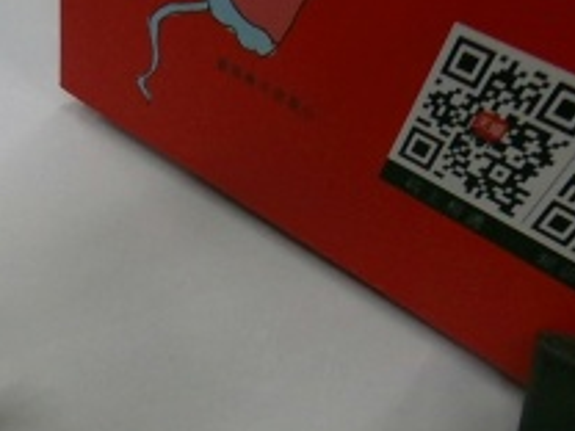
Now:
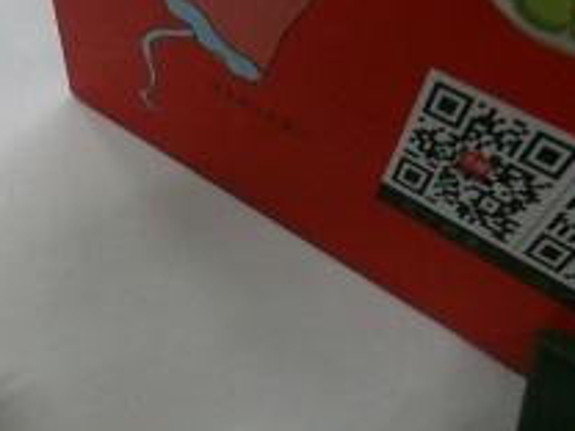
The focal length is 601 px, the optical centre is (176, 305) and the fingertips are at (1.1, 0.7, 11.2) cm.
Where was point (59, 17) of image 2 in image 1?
[63, 2]
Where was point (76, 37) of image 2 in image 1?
[76, 22]
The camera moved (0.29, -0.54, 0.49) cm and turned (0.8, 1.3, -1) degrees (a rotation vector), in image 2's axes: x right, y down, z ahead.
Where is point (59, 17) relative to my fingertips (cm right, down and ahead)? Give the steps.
Match in image 1: (63, 2)
Lens distortion: small
Corrected for the turn = (63, 2) rotated by (-0.8, -1.3, 1) degrees = (55, 9)
Shift in y = 9 - 17 = -8 px, too small to triangulate
Depth ≈ 10.8 cm
Right of the camera = (x - centre x) · depth / focal length = (59 - 176) · 10.8 / 601 = -2.1 cm
Down from the camera = (y - centre y) · depth / focal length = (17 - 305) · 10.8 / 601 = -5.2 cm
Offset = (right, down, depth) - fingertips = (-2.1, -5.2, 10.8) - (1.1, 0.7, 11.2) = (-3.2, -5.9, -0.4) cm
Between the fingers? no
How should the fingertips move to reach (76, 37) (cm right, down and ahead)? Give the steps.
Match in image 1: (76, 22)
Lens distortion: small
Corrected for the turn = (76, 22) rotated by (-0.8, -1.3, 1) degrees = (68, 29)
Shift in x = 68 - 76 = -8 px, too small to triangulate
Depth ≈ 10.8 cm
Right of the camera = (x - centre x) · depth / focal length = (76 - 176) · 10.8 / 601 = -1.8 cm
Down from the camera = (y - centre y) · depth / focal length = (37 - 305) · 10.8 / 601 = -4.8 cm
Offset = (right, down, depth) - fingertips = (-1.8, -4.8, 10.8) - (1.1, 0.7, 11.2) = (-2.9, -5.5, -0.4) cm
Between the fingers? no
